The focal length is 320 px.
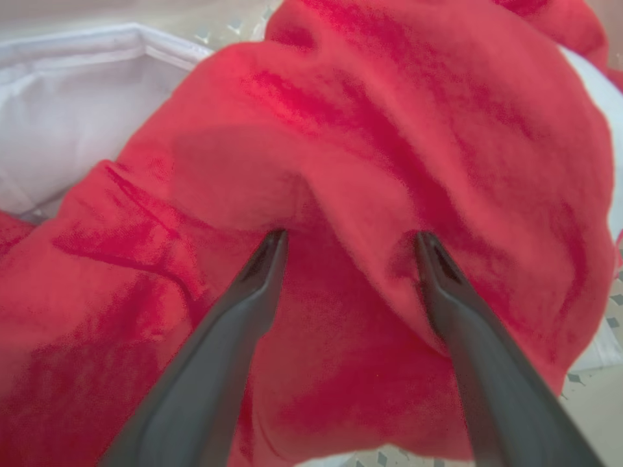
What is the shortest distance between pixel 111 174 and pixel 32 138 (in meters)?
0.023

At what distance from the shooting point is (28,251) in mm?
106

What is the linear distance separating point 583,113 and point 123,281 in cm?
15.1

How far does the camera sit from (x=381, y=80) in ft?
0.293

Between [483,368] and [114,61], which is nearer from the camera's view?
[483,368]

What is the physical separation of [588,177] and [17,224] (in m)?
0.180

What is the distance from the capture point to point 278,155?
9.3 cm

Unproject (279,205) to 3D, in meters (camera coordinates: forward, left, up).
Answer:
(0.099, 0.010, 0.009)

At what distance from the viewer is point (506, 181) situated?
3.50 inches

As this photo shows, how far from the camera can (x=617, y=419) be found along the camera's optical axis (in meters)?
0.131

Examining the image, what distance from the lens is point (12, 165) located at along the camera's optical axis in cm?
10.4

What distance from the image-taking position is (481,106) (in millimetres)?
86

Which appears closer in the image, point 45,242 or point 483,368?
point 483,368

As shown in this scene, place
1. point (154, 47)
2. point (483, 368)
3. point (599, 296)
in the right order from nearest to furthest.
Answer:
point (483, 368) < point (599, 296) < point (154, 47)

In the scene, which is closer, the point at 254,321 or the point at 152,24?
the point at 254,321

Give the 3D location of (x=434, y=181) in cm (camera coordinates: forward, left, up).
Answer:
(9.2, -3.7, 1.6)

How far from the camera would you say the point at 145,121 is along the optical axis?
0.366ft

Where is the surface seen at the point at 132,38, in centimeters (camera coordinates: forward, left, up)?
(10.1, 5.6, 6.2)

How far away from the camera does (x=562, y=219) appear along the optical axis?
87 millimetres

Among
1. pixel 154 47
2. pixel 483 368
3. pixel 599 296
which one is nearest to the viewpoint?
pixel 483 368

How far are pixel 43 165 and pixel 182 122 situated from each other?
0.051 meters

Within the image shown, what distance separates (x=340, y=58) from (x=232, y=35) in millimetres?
49
